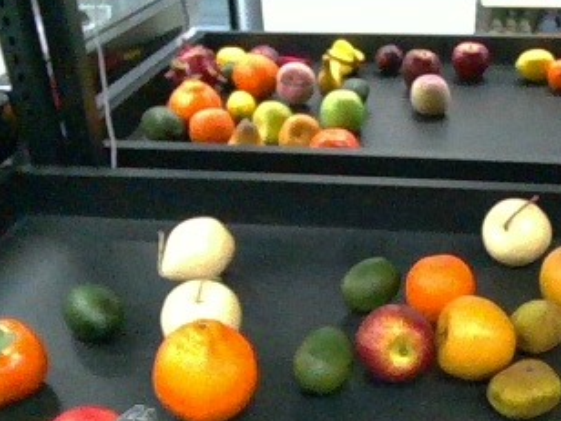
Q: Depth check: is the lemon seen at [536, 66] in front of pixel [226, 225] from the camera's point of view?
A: No
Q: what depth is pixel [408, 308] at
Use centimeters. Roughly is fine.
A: 75 centimeters.
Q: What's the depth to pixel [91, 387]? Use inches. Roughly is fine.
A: Its depth is about 30 inches.
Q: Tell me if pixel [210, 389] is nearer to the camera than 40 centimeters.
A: No
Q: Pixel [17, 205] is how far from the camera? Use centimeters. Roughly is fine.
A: 114 centimeters, roughly.
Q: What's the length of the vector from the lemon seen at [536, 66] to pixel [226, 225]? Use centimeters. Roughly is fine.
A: Approximately 91 centimeters.
